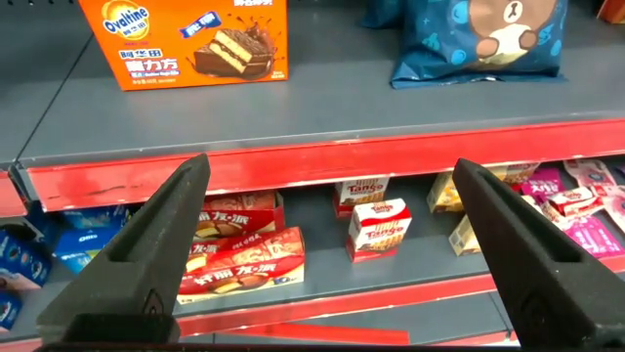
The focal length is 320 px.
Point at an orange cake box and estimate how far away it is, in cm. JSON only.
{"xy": [186, 39], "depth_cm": 29.3}
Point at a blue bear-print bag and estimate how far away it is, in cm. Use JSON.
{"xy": [479, 39], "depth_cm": 30.4}
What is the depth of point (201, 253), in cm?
51.3
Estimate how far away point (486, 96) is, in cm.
32.6
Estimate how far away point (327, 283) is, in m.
0.58
